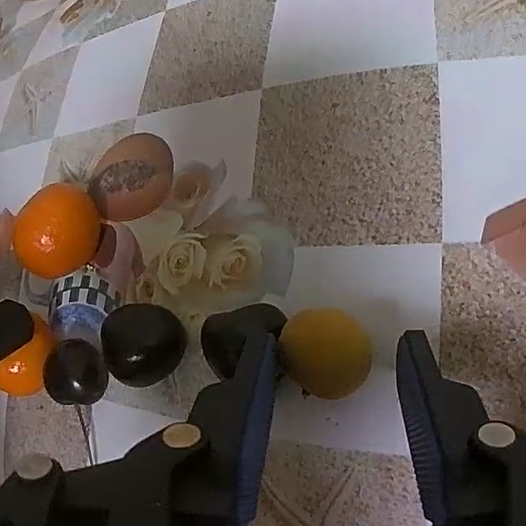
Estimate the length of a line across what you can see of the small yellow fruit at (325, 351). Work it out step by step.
True size ~ 2.5 cm
Edge pixels: (325, 307), (325, 400)
Apparent size = 400 - 307 = 93 px
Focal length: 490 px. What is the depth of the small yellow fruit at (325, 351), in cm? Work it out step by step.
Distance from the camera = focal length * true size / apparent size = 490 * 2.5 / 93 = 13.2 cm
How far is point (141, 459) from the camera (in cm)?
7.0
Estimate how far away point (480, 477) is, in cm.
6.9
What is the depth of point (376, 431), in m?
0.129
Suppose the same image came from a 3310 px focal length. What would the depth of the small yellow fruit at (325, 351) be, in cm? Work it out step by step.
Distance from the camera = focal length * true size / apparent size = 3310 * 2.5 / 93 = 89.0 cm
